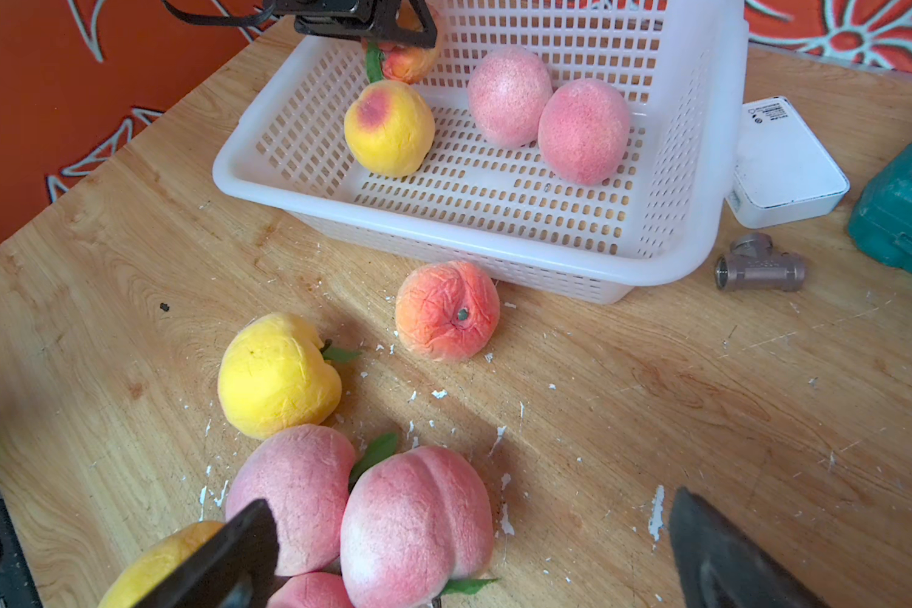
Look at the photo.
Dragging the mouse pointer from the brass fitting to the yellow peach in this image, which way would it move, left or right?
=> left
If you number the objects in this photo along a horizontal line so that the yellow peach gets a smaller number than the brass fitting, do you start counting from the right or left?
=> left
